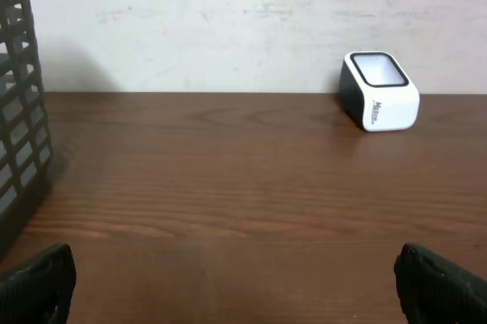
To grab the white barcode scanner, do I steer left or right? -> For the white barcode scanner, it's right.
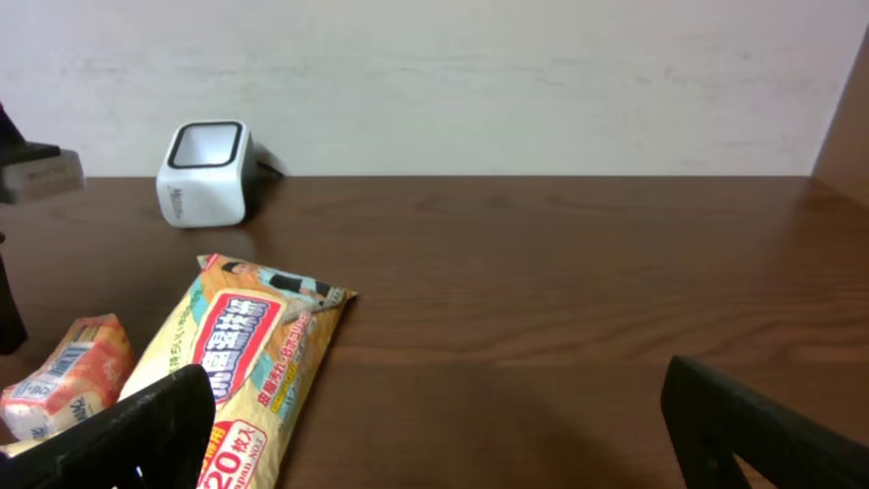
To grab the packet at x=249, y=326, do I steer left or right? -> For the packet at x=249, y=326, it's left.
